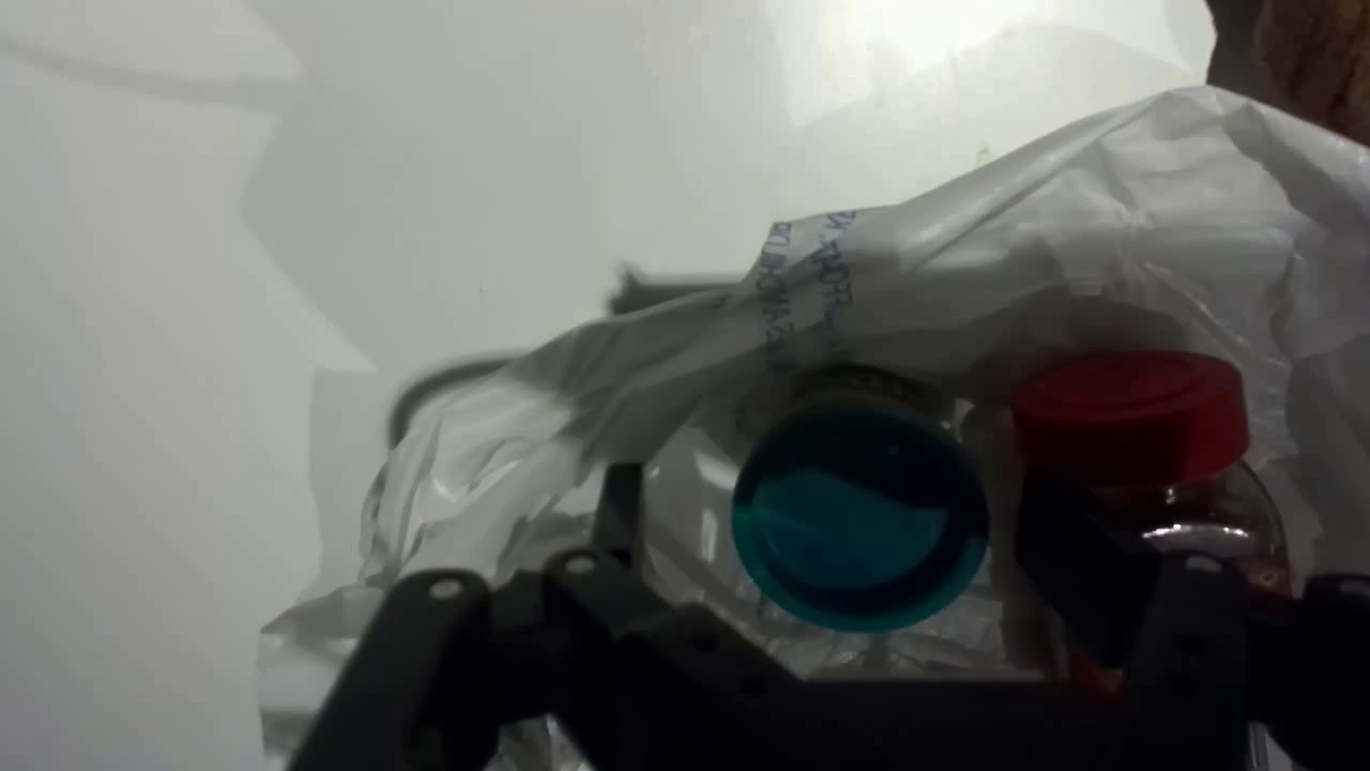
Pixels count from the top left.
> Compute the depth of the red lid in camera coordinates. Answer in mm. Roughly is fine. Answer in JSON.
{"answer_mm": 152}
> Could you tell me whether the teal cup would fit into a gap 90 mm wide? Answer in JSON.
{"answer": true}
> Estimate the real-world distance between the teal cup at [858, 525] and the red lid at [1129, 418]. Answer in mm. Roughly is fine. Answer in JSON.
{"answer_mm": 56}
